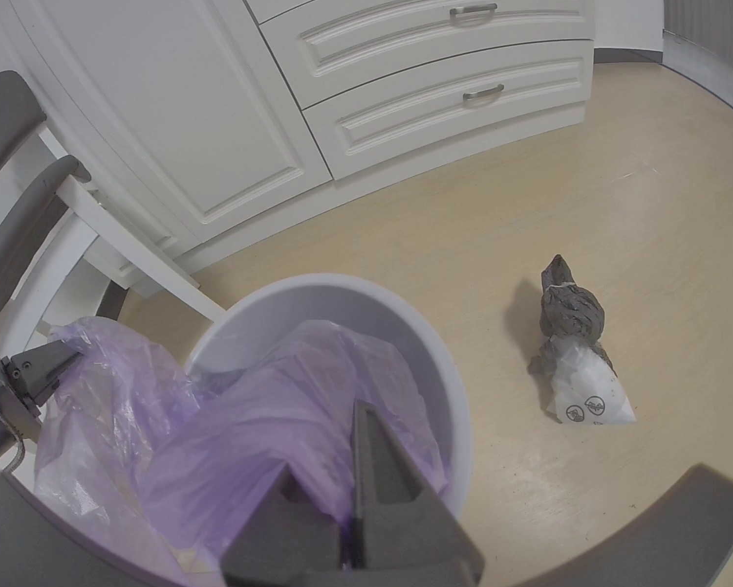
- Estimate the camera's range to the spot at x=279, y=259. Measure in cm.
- 59.9 cm
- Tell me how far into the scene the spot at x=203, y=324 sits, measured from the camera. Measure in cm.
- 56.0 cm
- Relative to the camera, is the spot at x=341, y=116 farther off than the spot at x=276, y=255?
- No
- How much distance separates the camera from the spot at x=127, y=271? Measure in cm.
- 58.6 cm
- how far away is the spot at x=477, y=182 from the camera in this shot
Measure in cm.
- 53.8 cm
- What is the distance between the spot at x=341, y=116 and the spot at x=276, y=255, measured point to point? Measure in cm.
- 36.1 cm
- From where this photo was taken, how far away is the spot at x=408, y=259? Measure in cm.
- 48.2 cm
